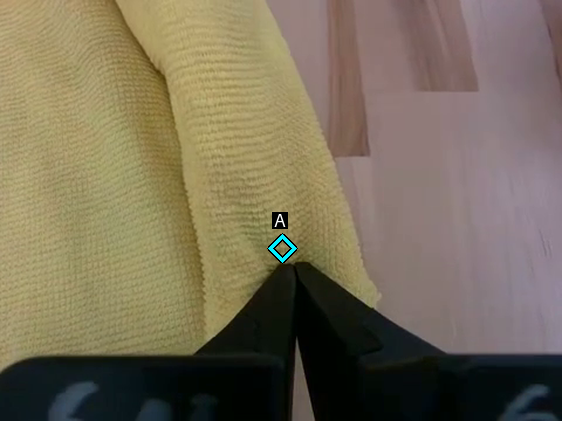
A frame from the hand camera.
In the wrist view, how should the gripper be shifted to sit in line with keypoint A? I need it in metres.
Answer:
Move 0.003 m left and 0.009 m up to align with keypoint A.
